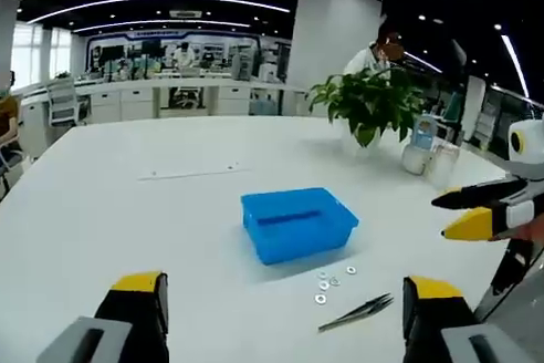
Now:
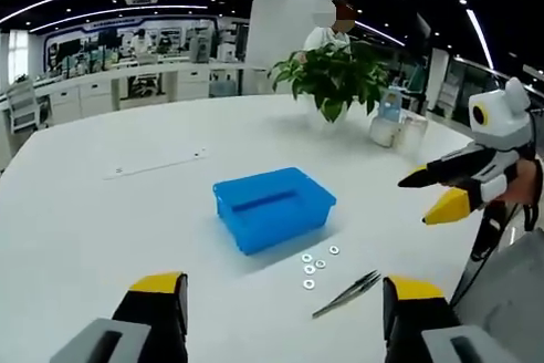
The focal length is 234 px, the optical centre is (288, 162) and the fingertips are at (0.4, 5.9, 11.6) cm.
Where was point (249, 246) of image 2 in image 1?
[269, 257]
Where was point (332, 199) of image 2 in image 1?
[355, 221]
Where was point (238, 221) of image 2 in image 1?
[261, 233]
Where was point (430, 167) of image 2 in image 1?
[464, 191]
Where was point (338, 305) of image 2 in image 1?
[346, 322]
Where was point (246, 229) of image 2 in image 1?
[268, 241]
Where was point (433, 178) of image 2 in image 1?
[466, 203]
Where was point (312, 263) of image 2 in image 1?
[327, 280]
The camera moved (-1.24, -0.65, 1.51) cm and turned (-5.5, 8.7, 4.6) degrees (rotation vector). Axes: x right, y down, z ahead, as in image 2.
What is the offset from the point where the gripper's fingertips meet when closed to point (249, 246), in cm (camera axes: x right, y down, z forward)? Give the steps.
Same point in image 1: (269, 257)
Lens distortion: too large to triangulate
Depth by eye ≈ 30.1 cm
Right of the camera ≈ -5.3 cm
Down from the camera ≈ 11.5 cm
Offset = (right, down, depth) - fingertips = (-5.3, 11.5, 30.1) - (0.4, 5.9, 11.6) = (-5.7, 5.6, 18.5) cm
Between the fingers? no
